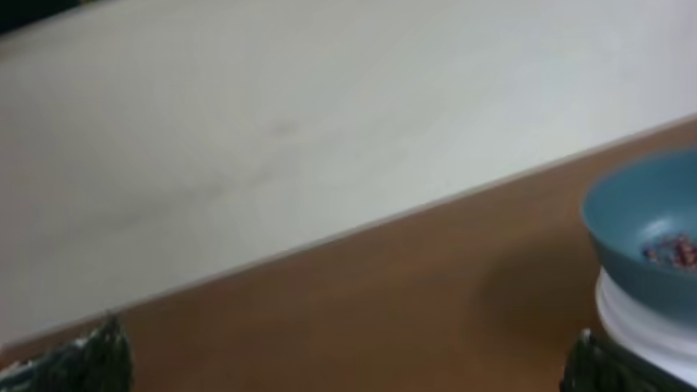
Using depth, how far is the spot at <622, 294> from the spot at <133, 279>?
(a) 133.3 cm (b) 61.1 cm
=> b
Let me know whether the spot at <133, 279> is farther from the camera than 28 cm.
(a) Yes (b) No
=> a
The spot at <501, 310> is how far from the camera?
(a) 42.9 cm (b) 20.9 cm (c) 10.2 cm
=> a
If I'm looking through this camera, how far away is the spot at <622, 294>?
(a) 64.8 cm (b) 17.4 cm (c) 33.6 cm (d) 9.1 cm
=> c
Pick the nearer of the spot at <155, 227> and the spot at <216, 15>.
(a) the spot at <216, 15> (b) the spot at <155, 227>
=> a
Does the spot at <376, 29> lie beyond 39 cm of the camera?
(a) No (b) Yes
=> b
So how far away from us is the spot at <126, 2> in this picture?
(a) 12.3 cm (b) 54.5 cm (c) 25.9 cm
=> b
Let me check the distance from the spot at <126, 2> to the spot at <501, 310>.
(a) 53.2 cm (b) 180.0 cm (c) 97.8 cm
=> a
